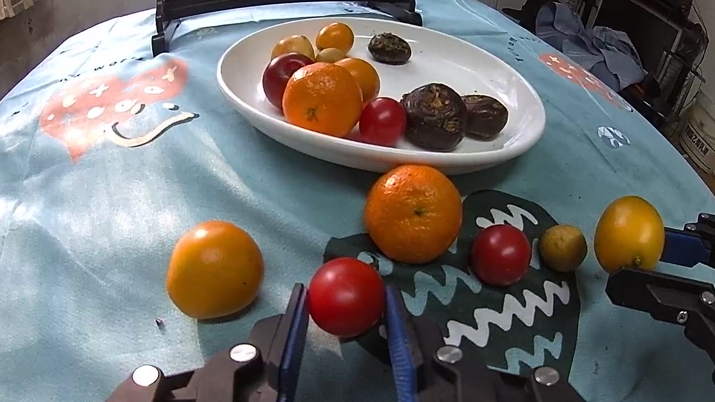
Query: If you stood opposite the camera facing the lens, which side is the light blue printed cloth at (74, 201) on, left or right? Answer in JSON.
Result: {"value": "right"}
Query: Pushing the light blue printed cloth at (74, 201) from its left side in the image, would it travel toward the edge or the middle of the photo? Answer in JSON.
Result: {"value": "the middle"}
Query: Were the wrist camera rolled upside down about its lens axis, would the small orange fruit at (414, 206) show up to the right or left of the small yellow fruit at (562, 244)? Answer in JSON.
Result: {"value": "right"}
